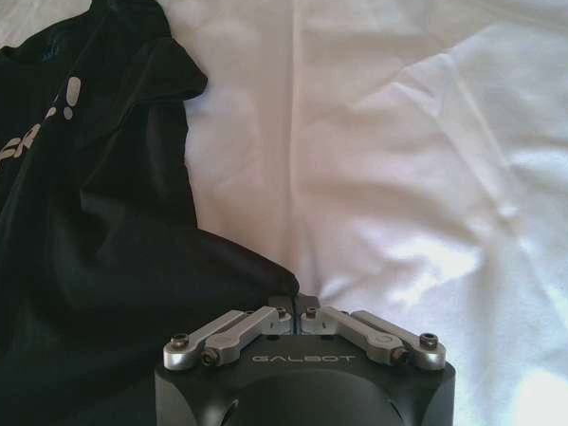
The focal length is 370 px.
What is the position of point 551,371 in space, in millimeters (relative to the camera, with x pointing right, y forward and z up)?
(130, 182, -77)

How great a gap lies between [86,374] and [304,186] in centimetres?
19.9

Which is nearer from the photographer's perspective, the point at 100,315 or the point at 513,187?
the point at 513,187

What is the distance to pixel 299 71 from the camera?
305 mm

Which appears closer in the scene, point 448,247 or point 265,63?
point 448,247

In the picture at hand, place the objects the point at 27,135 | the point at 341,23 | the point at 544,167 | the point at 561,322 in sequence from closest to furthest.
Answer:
the point at 561,322, the point at 544,167, the point at 341,23, the point at 27,135

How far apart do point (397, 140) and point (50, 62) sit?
49.2 centimetres

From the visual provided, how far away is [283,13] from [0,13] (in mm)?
651

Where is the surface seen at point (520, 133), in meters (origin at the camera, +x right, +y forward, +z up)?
(0.139, 0.221, 0.047)

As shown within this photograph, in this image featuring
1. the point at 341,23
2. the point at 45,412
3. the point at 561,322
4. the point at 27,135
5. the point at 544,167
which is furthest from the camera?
the point at 27,135

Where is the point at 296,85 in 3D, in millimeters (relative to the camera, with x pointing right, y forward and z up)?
(10, 300, 103)

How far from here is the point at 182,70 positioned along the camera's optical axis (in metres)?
0.339

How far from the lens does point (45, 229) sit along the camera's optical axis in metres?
0.338

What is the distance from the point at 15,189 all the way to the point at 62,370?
0.205m

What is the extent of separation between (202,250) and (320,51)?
0.186m

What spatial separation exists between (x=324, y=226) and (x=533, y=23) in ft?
0.610

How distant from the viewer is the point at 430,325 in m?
0.208

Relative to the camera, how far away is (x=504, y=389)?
189mm

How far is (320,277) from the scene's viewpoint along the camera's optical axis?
0.236 metres

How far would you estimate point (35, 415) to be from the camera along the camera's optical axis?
0.249m

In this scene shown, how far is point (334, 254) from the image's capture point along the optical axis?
0.781ft

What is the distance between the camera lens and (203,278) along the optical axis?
253 mm

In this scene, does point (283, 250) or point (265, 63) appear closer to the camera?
point (283, 250)
